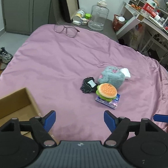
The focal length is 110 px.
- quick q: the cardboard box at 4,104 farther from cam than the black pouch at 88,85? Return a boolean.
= false
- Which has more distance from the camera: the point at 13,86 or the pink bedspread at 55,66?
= pink bedspread at 55,66
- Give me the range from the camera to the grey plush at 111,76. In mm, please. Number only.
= 333
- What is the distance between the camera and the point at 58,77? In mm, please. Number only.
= 351
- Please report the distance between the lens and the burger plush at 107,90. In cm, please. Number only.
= 30.6
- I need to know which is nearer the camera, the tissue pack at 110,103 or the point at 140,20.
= tissue pack at 110,103
